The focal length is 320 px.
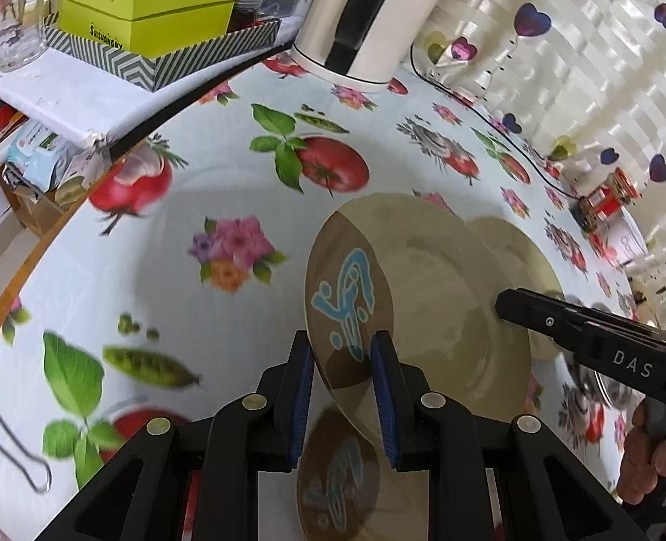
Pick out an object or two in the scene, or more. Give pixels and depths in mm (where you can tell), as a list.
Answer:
- table [176,286]: 163 mm
- clear glass mug [15,30]
- striped tray [170,61]: 218 mm

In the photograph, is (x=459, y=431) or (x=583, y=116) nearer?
(x=459, y=431)

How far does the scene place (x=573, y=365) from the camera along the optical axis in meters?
0.257

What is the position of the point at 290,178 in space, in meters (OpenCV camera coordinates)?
(-0.033, -0.070, 0.233)

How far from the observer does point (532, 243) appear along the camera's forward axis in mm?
292

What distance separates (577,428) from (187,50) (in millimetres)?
536

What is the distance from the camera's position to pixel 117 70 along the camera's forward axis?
21.7 centimetres

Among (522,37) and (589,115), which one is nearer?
(522,37)

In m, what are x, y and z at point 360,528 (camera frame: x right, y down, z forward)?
(0.014, 0.138, 0.127)

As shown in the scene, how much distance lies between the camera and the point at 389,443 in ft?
0.252

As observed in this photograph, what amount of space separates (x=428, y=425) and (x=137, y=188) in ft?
0.695

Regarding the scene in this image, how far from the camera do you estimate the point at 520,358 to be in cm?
16.1

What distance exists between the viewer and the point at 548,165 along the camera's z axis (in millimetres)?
522

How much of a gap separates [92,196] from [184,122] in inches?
3.92

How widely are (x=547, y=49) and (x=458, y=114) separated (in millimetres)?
208

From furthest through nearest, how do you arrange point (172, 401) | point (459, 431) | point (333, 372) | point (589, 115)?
point (589, 115) > point (172, 401) > point (333, 372) > point (459, 431)

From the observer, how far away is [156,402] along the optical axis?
131mm

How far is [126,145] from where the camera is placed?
221 mm
